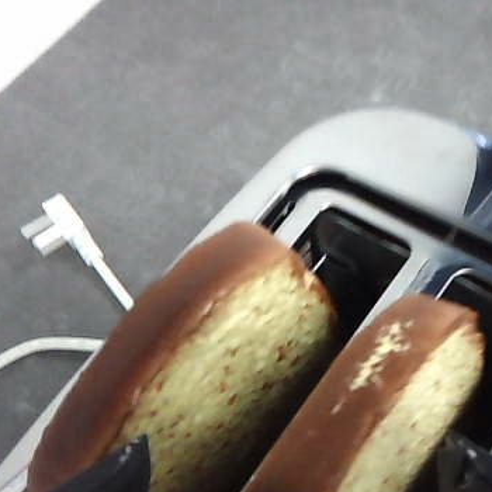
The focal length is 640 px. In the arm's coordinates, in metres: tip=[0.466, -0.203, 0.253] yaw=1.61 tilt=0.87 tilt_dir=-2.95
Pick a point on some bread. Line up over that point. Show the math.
Bread: at (363, 460)
Going straight down, the gripper lands at: (305, 471)
Offset right in the picture ≈ 0.012 m
Offset up in the picture ≈ 0.004 m
Picture right, in the arm's axes = (cos(yaw), sin(yaw)) = (cos(1.61), sin(1.61)) = (-0.039, 0.999)
Picture up, in the arm's axes = (-sin(yaw), cos(yaw)) = (-0.999, -0.039)
Move = offset right × picture right + offset up × picture up = 0.012 × (-0.039, 0.999) + 0.004 × (-0.999, -0.039) = (-0.004, 0.012) m
Goal = tip + move = (0.466, -0.203) + (-0.004, 0.012) = (0.462, -0.191) m
Length of the move = √((-0.004)² + 0.012²) = 0.013 m
Lined up to begin with (within 0.02 m)? 0.013 < 0.02, so yes
